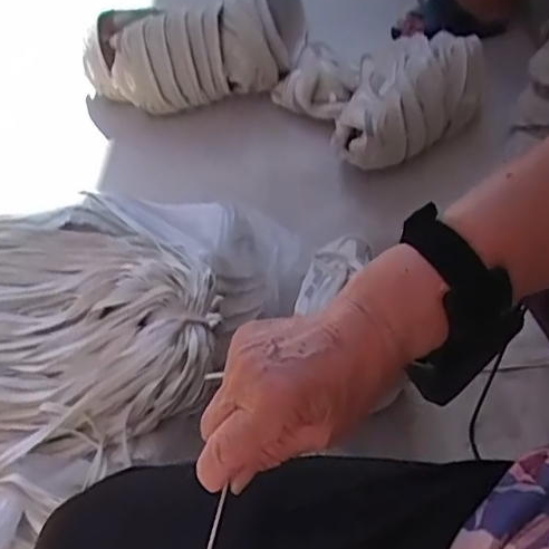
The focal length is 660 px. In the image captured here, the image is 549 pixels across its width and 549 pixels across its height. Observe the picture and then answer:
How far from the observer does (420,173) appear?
1.143 metres

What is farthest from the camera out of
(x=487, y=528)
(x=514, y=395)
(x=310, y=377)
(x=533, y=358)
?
(x=533, y=358)

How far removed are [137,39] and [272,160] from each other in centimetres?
29.7

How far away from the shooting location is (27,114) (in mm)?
1266

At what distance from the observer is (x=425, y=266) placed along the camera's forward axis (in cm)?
32.7

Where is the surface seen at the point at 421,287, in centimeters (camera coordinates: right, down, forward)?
(7.2, 0.6, 31.9)

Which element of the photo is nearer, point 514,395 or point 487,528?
point 487,528

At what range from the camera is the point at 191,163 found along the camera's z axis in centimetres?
116.0

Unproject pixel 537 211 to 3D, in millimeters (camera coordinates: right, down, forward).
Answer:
(132, -32, 329)

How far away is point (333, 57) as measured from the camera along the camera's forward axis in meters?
1.263

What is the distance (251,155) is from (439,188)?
0.341m

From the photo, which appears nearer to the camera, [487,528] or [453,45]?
[487,528]

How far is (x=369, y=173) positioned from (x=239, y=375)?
81.4 cm

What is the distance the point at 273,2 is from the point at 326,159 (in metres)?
0.508

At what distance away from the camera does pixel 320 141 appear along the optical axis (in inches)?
43.28

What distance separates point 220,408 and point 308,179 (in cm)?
81.4

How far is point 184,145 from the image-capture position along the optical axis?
1.141 metres

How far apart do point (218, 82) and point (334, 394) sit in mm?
921

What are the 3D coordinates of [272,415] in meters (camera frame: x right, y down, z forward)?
(-0.001, 0.065, 0.304)

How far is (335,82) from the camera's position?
122.6 centimetres

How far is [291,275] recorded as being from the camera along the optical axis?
0.949m

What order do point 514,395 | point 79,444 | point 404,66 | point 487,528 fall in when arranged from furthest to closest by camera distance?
1. point 404,66
2. point 514,395
3. point 79,444
4. point 487,528
